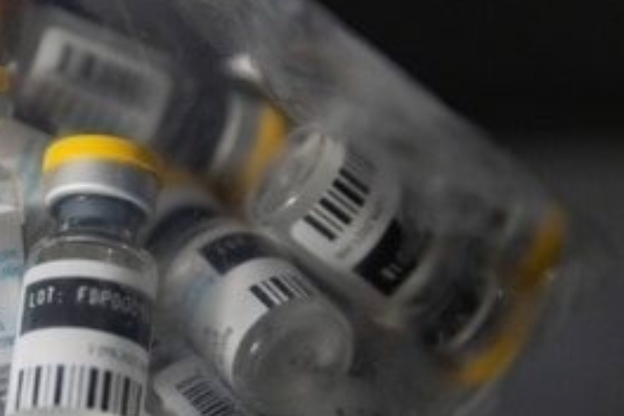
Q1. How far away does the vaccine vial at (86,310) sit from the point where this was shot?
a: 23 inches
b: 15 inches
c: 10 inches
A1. c

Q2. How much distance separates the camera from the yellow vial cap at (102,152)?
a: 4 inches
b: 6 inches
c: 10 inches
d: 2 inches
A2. c

